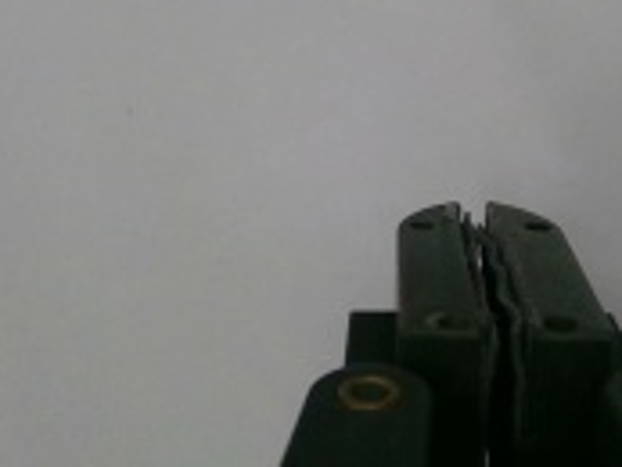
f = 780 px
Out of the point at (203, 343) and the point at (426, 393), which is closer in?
The point at (426, 393).

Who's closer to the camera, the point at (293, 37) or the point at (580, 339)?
The point at (580, 339).

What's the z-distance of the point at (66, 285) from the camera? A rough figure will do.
0.15 m.

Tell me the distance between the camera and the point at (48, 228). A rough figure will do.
0.15 m.

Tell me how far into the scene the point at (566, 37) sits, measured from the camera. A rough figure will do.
0.14 m.

